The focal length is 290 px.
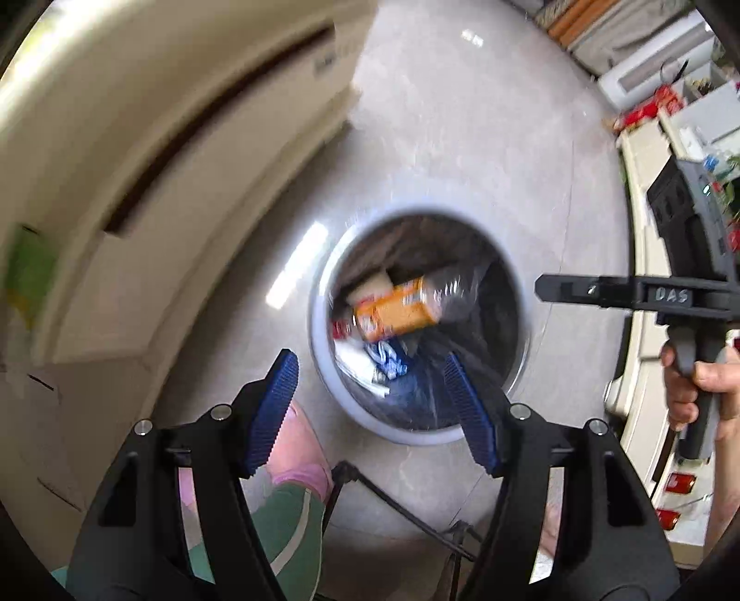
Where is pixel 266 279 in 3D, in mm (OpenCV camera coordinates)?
(-178, -16, 460)

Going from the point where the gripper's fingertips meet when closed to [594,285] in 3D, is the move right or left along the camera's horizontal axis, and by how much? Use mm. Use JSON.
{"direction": "right", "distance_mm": 134}

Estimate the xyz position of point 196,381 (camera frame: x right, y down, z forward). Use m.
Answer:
(-0.295, 0.157, 0.399)

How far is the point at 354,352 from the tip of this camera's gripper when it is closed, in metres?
0.320

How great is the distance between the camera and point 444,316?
0.347 meters

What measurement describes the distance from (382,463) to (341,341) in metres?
0.251

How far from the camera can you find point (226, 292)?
0.438 m

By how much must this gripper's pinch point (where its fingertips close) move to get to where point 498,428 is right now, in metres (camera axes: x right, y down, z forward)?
(0.038, 0.006, -0.060)

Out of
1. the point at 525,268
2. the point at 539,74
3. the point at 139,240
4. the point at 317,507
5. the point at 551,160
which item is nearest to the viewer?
the point at 139,240

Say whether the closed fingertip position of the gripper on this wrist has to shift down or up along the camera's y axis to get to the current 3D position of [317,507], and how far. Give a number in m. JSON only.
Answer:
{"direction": "down", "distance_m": 0.239}

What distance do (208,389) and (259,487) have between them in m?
0.198

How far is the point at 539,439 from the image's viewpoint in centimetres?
6.2

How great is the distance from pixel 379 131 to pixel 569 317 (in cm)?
68.0

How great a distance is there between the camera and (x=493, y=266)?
31.3cm

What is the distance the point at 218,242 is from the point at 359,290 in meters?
0.228

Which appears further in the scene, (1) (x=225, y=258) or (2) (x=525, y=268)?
(2) (x=525, y=268)

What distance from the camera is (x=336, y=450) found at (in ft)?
1.442

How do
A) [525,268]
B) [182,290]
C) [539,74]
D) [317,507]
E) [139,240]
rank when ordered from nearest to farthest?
[139,240], [317,507], [182,290], [525,268], [539,74]

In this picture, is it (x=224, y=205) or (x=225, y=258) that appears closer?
(x=224, y=205)

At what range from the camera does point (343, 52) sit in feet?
0.985

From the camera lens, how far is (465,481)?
19.34 inches

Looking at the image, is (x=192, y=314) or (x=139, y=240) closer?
(x=139, y=240)

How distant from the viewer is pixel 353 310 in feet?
1.481

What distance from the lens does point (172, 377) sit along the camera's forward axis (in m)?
0.386

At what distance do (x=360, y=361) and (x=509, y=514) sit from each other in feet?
1.344

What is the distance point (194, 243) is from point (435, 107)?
66.8 centimetres

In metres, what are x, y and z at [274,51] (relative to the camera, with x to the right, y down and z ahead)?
(-0.092, -0.225, 0.189)
